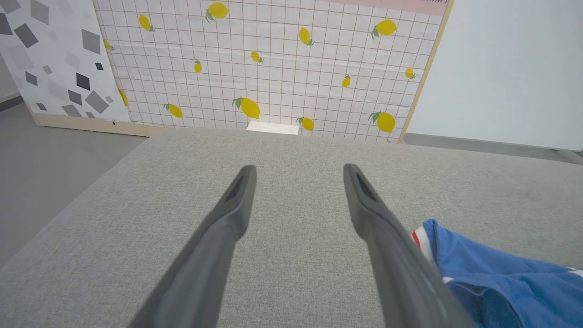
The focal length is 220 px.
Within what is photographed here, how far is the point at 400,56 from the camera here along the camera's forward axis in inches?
29.03

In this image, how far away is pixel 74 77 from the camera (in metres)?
0.840

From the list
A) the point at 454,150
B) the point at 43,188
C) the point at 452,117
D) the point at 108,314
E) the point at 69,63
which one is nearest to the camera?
the point at 108,314

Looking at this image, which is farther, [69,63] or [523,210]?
[69,63]

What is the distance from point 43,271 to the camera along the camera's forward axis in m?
0.206

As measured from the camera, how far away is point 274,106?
2.857 ft

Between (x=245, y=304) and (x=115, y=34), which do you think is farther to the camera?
(x=115, y=34)

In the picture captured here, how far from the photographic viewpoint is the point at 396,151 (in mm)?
406

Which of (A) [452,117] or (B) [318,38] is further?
(A) [452,117]

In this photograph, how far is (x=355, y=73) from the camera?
780mm

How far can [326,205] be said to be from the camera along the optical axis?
0.283m

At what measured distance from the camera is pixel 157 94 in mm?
875

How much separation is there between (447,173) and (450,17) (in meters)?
0.754

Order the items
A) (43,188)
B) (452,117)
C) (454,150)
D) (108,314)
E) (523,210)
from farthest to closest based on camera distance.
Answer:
(452,117) > (43,188) > (454,150) > (523,210) > (108,314)

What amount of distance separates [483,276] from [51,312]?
0.381 meters

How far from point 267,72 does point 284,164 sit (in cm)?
55.3

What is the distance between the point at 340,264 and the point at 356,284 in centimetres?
2.2

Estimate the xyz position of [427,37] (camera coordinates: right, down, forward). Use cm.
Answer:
(44.0, -38.1, 70.1)

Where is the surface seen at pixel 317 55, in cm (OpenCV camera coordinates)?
(9.3, -34.1, 75.9)

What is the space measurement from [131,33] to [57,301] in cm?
85.9

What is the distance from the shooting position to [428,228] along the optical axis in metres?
0.230

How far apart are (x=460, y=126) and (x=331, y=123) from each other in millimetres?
636

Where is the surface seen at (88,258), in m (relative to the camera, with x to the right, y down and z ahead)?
(-0.205, 0.105, 0.219)
